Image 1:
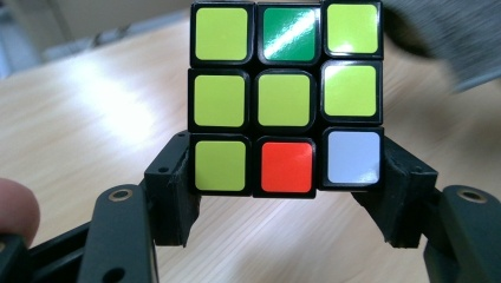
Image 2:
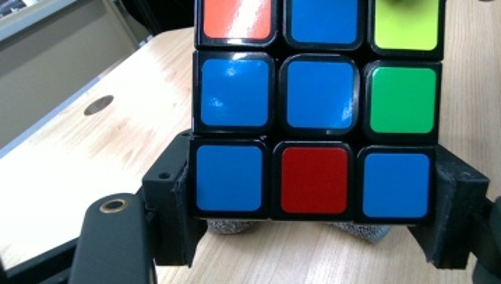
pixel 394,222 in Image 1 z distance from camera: 76 millimeters
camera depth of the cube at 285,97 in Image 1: 80 millimeters
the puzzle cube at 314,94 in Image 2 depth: 75 millimeters
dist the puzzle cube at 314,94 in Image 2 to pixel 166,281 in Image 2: 177 millimeters
